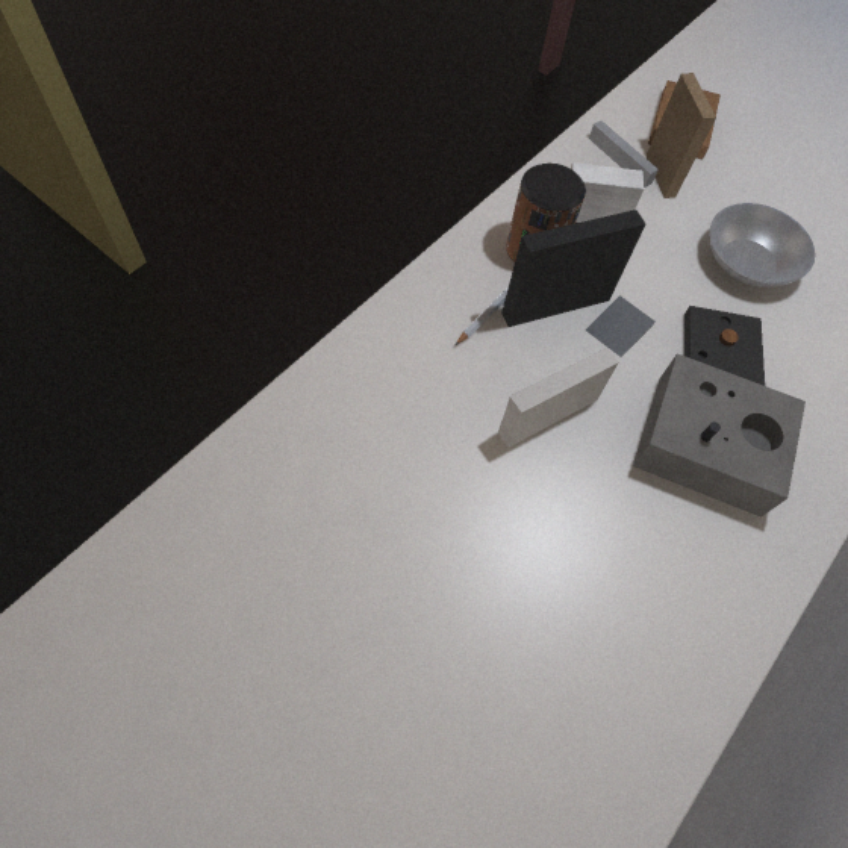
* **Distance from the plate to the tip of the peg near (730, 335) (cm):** 0.7 cm
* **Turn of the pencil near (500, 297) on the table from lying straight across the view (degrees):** 50 deg
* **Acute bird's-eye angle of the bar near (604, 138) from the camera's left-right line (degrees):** 54 deg
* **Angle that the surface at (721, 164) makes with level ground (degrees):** 0 deg
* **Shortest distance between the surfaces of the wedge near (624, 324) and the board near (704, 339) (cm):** 3.8 cm
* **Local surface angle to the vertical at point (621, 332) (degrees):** 81 deg
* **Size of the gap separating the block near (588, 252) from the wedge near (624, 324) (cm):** 0.6 cm
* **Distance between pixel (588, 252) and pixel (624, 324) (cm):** 12.5 cm
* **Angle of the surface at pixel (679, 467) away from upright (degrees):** 0 deg
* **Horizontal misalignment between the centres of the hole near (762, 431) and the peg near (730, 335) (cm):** 13.8 cm
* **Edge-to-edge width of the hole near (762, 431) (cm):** 4.3 cm
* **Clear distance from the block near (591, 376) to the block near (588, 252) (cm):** 10.1 cm
